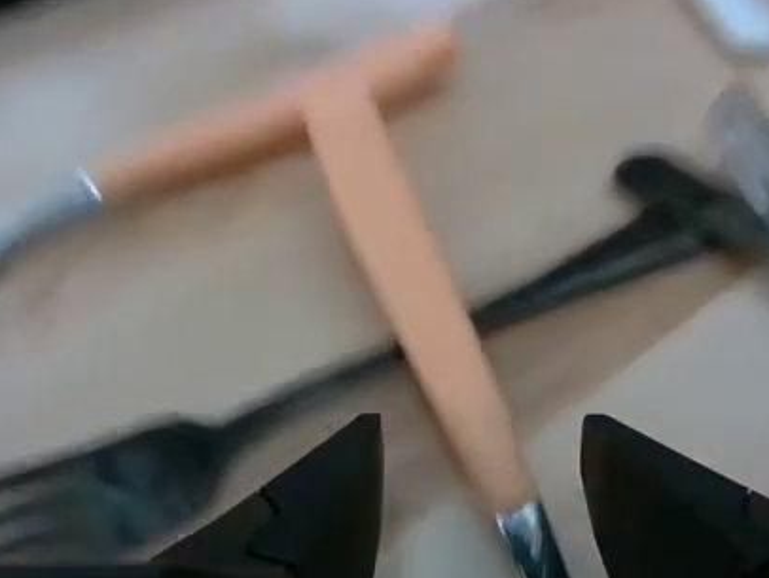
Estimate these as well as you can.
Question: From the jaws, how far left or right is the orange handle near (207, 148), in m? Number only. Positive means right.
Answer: -0.067

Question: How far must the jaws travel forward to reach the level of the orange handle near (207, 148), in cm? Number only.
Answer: 6.9

